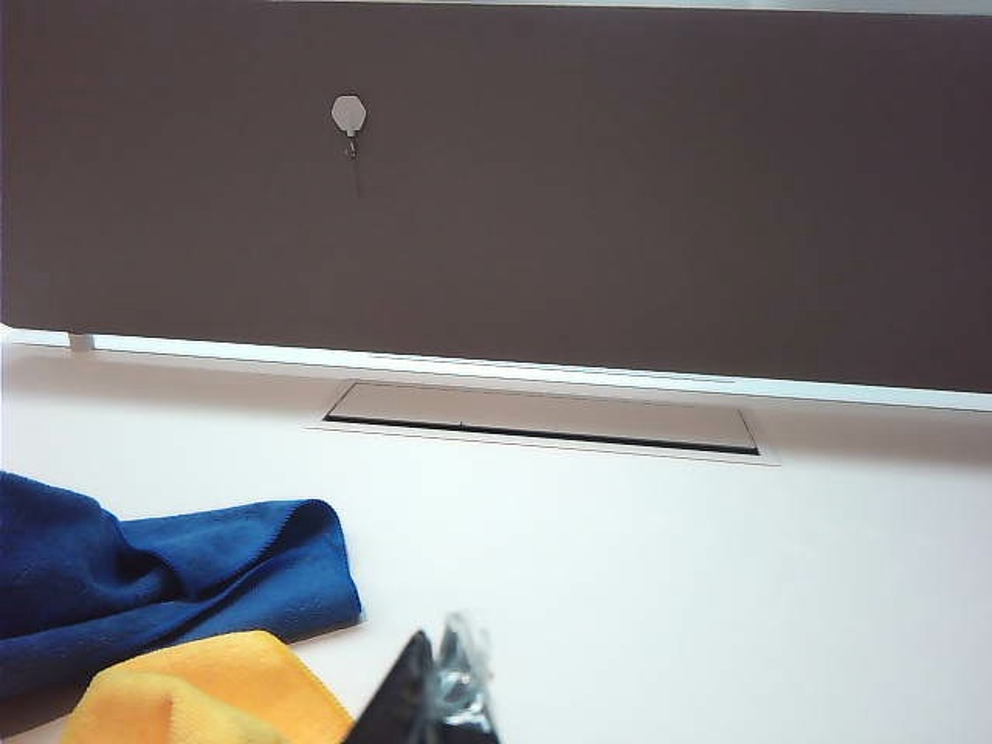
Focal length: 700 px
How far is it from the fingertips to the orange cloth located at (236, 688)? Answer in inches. Roughly 10 inches.
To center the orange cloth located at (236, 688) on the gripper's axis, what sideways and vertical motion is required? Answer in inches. Left by 4 inches, then down by 8 inches.
